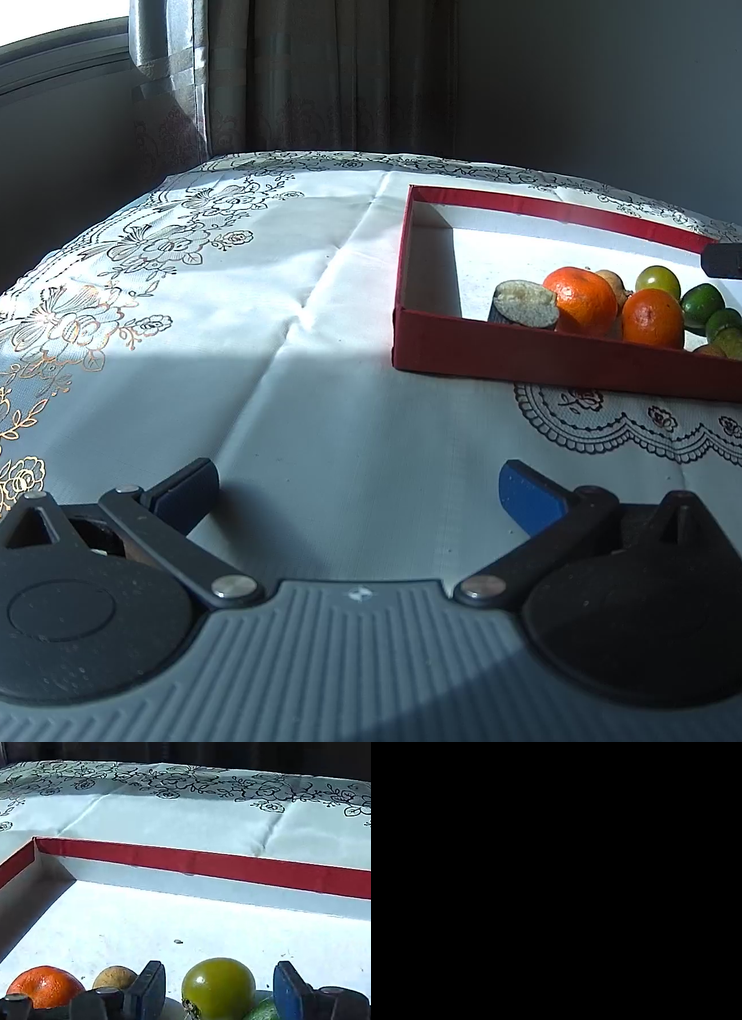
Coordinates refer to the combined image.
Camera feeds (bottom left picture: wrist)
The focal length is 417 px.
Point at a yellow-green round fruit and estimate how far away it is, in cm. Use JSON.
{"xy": [219, 991], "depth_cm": 19.0}
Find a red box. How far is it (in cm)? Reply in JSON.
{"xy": [235, 866], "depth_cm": 27.9}
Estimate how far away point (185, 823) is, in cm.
40.3
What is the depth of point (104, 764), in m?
0.594
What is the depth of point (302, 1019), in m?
0.092
